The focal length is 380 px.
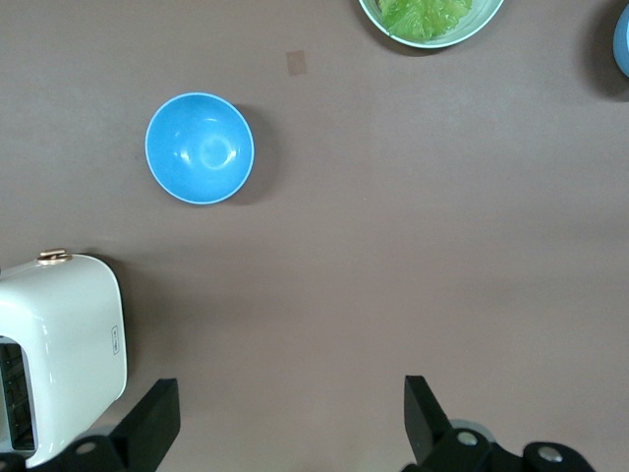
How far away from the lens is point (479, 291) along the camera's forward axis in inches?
21.84

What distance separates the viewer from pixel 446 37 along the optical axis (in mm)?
473

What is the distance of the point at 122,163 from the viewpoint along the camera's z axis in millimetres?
524

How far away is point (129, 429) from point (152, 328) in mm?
498

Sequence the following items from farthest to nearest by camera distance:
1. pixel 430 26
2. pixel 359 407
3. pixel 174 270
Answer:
pixel 359 407 > pixel 174 270 > pixel 430 26

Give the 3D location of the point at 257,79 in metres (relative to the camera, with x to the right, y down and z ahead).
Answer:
(-0.079, -0.213, 0.503)

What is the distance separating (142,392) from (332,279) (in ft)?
1.138

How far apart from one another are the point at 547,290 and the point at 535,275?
0.031m

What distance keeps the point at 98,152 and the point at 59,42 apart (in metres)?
0.145

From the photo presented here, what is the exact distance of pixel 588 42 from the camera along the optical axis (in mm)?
491

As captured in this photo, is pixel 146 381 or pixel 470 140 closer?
pixel 470 140

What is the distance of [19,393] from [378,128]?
547 millimetres

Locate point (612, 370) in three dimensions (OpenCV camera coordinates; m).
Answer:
(0.451, 0.198, 0.577)

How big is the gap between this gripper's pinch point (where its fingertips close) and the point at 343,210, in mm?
387

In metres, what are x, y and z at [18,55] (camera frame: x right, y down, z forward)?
(-0.393, -0.242, 0.497)

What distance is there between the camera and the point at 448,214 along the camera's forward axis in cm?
53.4

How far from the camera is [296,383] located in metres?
0.585

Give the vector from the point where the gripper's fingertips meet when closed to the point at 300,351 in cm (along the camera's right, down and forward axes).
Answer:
(-1.6, 10.5, 41.0)

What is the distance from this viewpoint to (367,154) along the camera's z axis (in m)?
0.519

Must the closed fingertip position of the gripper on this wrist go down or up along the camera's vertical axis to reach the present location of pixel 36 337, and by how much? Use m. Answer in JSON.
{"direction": "down", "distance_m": 0.042}

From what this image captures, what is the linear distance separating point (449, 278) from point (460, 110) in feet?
0.766

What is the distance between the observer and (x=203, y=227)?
0.540 metres

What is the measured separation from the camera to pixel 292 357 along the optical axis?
0.576m

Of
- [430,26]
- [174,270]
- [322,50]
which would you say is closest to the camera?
[430,26]

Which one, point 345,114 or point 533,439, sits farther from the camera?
point 533,439

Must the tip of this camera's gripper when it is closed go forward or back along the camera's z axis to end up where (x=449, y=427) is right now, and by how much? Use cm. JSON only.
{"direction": "back", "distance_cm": 5.0}
